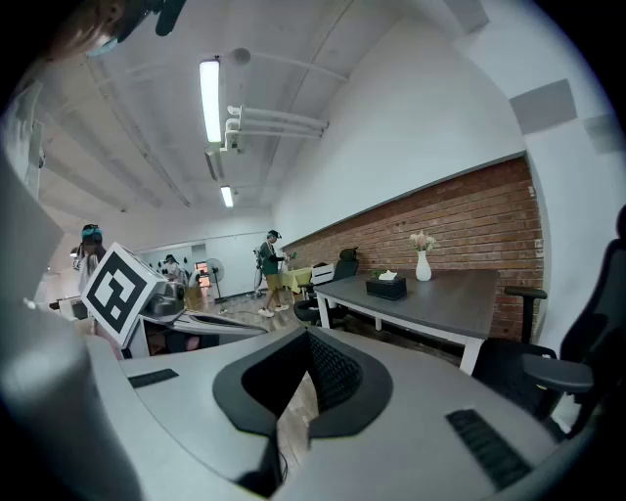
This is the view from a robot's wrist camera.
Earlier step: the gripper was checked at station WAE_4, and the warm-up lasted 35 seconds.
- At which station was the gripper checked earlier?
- Station WAE_4
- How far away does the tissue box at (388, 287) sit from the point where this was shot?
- 0.72 meters
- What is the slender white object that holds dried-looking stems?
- A vase
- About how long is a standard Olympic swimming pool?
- A standard Olympic swimming pool is 50 metres long.
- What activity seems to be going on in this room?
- People wearing headgear seem to be doing tasks at tables, perhaps to record demonstrations.
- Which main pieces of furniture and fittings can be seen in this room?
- Tables, office chairs, ceiling lights, a fan
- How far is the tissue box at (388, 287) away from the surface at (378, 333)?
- 1.17 meters
